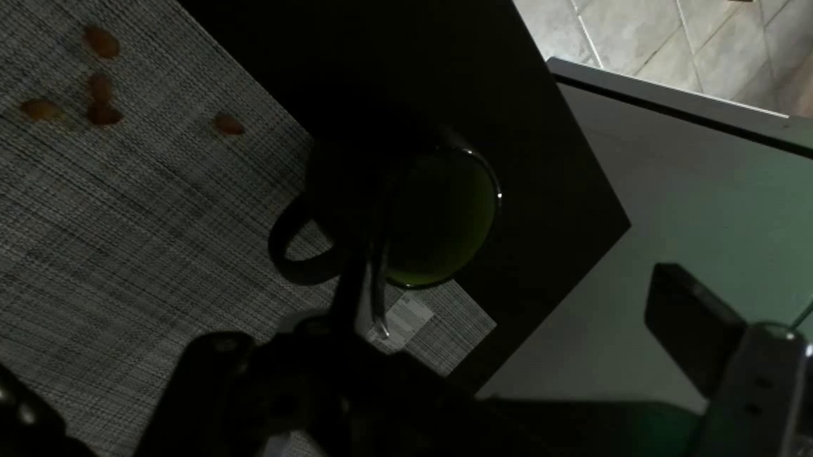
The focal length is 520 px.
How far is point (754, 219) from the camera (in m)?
0.601
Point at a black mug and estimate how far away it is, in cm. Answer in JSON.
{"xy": [400, 198], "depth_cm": 27.2}
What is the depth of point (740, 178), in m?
0.642
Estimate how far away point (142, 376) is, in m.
0.360
